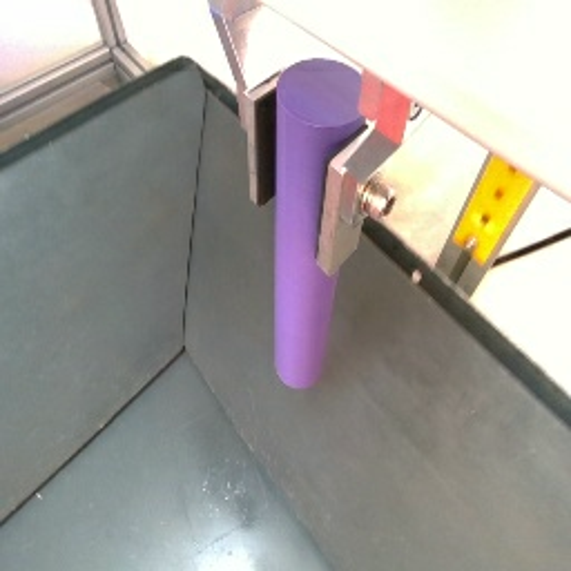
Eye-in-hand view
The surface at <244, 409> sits 37 cm from the camera.
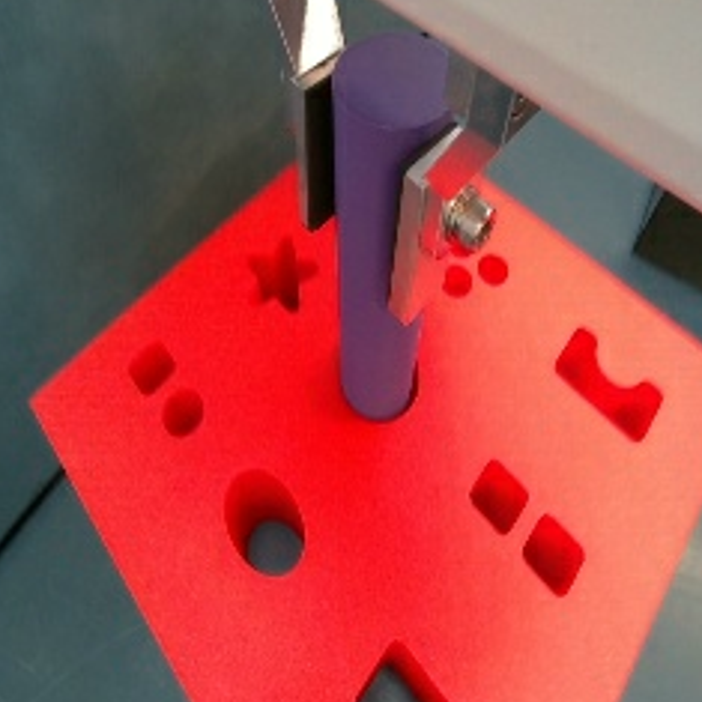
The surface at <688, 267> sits 30 cm from the camera.
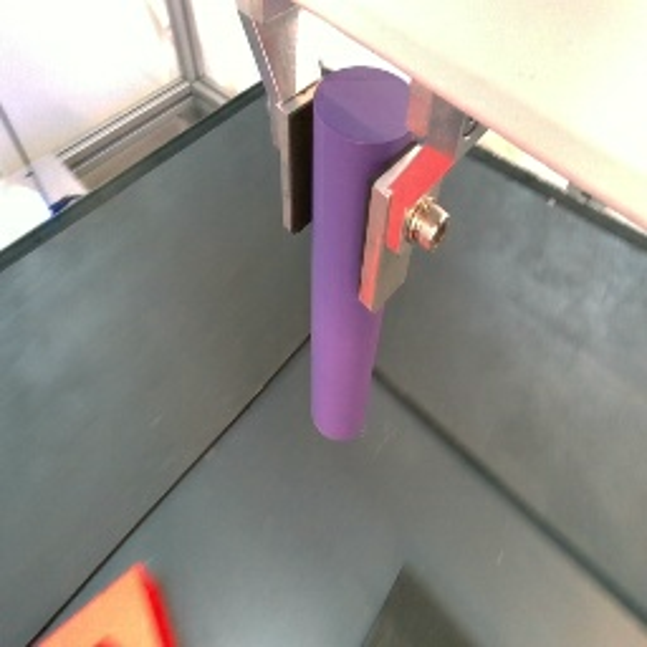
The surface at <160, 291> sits 39 cm from the camera.
